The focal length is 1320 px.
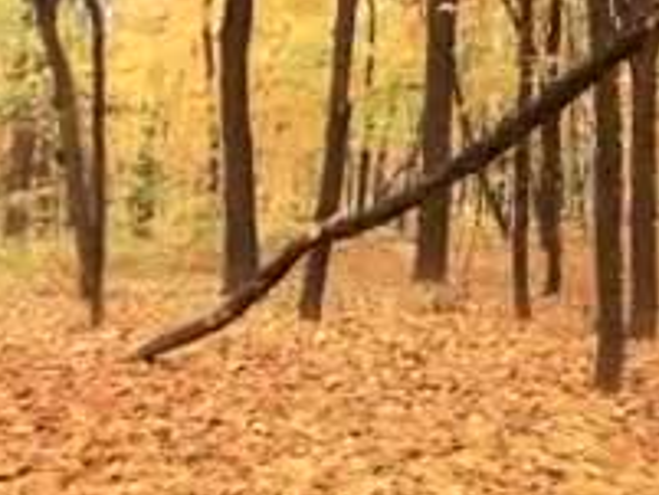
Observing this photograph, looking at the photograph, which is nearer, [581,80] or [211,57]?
[581,80]

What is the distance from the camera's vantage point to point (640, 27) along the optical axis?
18.2 feet

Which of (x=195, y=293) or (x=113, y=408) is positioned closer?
(x=113, y=408)

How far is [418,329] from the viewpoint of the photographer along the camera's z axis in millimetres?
14905

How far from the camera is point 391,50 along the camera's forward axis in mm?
31352

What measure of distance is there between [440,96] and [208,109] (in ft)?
64.5

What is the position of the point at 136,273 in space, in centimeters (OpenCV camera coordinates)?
(-376, 51, 2686)

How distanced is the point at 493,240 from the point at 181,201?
7.12 metres

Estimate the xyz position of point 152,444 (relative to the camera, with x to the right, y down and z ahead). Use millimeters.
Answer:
(-1191, 1347, 9292)

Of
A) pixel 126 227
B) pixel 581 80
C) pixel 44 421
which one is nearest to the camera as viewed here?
pixel 581 80

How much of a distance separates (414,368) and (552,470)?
3.98 m

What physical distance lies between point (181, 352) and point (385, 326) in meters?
3.07

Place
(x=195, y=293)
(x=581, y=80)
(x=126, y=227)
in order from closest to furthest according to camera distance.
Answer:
(x=581, y=80) → (x=195, y=293) → (x=126, y=227)

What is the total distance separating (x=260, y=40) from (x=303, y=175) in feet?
32.3

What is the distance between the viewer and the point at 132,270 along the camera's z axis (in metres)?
27.5

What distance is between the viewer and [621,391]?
11052mm

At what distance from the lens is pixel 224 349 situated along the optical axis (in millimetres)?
13285

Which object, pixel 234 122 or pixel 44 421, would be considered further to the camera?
pixel 234 122

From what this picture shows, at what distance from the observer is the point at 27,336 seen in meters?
15.4

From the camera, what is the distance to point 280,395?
36.3 ft

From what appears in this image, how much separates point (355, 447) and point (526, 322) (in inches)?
258

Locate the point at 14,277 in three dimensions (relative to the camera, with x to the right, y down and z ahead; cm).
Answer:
(-605, 57, 2675)

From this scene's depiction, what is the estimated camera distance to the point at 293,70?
3407 centimetres
